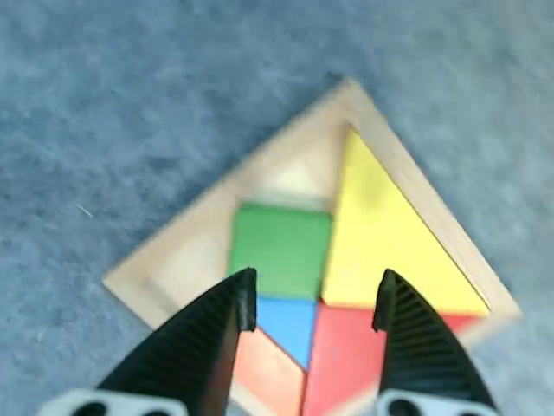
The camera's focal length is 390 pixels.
Query: Bucketing x into two bins where bin 0 is the right half, which does the yellow triangle fall in, column 1 or column 0?
Result: Column 0
Query: To approach the yellow triangle, should a gripper at the image's centre head left or right in the picture?
Result: Right
